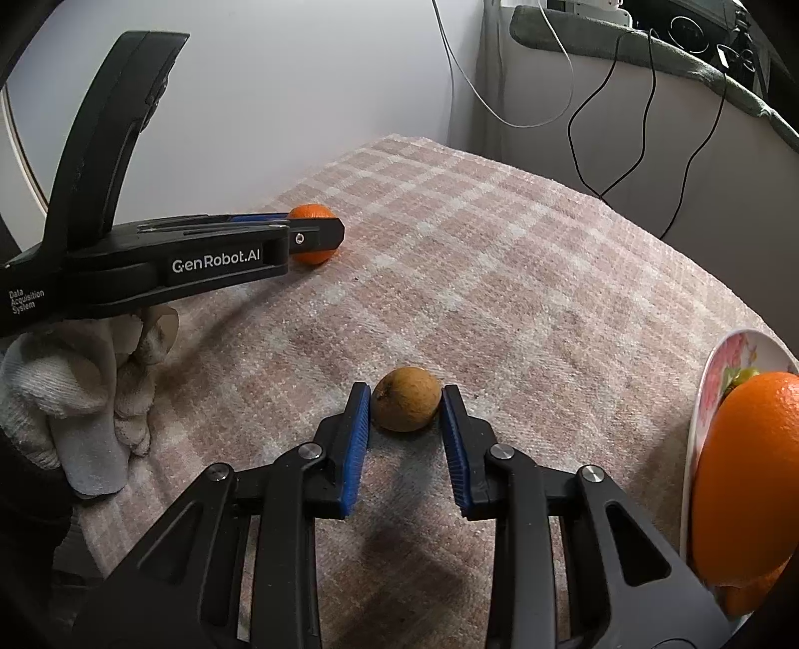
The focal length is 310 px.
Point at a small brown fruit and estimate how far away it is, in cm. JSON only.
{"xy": [406, 397], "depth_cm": 10.9}
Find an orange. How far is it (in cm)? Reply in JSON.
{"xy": [312, 260], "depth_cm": 18.0}
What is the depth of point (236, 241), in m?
0.090
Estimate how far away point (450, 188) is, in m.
0.229
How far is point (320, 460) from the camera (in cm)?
7.5
